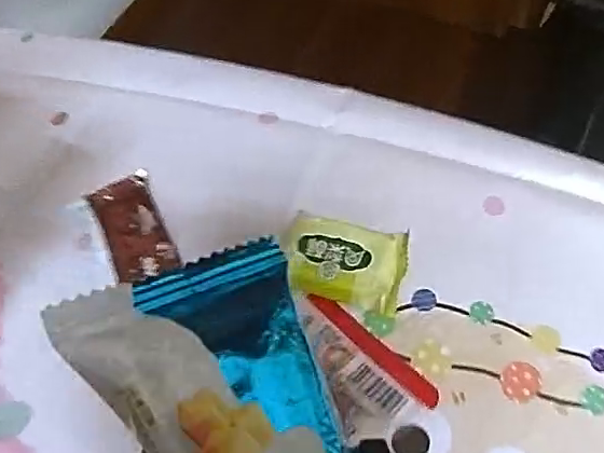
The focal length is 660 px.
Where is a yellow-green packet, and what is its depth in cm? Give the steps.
Pixel: (355, 265)
Edges: (335, 300), (351, 223)
Apparent size = √((351 - 335)² + (300 - 223)²) = 79 px
True size ≈ 4.1 cm
Depth = focal length · true size / apparent size = 660 · 4.1 / 79 = 34.3 cm
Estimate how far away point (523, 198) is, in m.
0.343
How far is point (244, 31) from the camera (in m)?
1.439
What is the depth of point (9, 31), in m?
0.507
